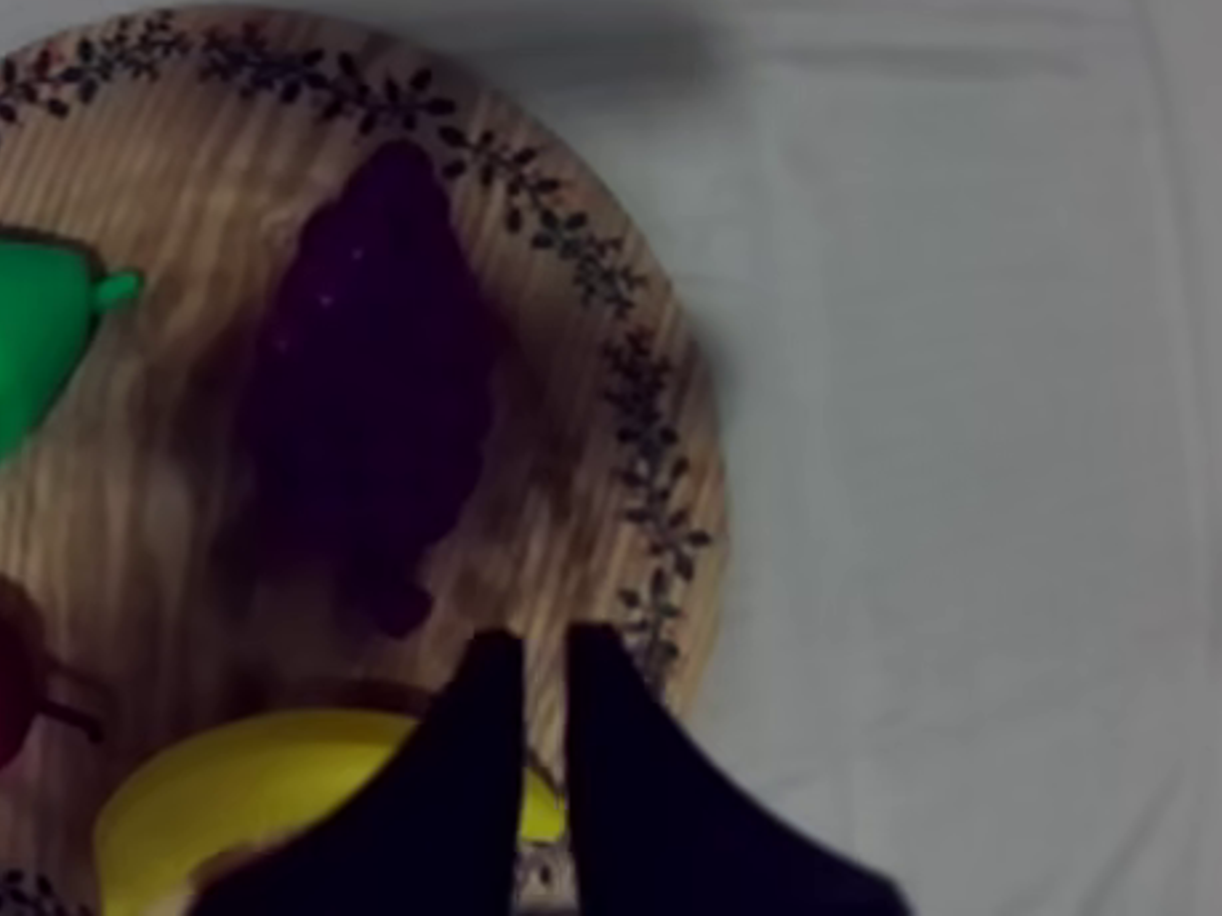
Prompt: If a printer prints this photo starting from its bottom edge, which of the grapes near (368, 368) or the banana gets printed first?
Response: The banana

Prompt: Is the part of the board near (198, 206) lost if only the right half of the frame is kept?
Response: Yes

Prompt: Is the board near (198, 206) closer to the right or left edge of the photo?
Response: Left

